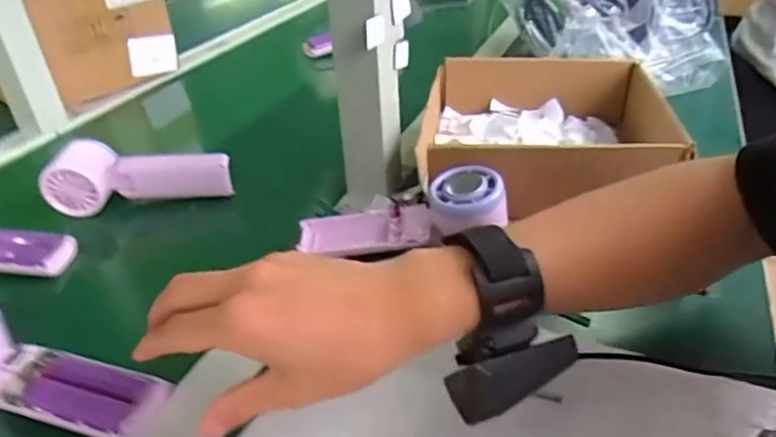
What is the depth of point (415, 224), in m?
0.430
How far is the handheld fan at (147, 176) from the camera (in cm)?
53.4
